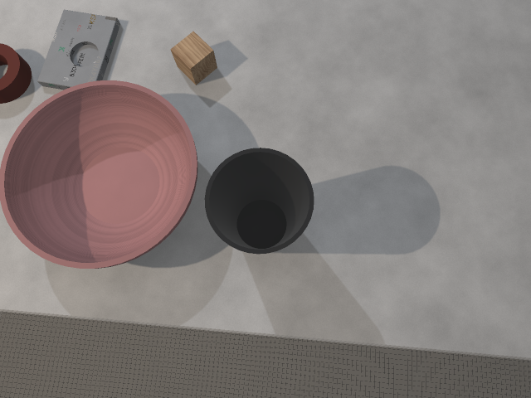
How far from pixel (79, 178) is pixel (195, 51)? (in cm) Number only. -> 15.9
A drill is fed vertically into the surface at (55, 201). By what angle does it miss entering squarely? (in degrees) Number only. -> 35
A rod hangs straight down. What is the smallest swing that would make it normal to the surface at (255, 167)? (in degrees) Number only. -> 83
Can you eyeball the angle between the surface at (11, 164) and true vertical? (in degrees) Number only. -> 7
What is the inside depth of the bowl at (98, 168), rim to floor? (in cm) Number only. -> 4.6
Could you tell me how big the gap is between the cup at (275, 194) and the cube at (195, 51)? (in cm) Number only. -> 12.6
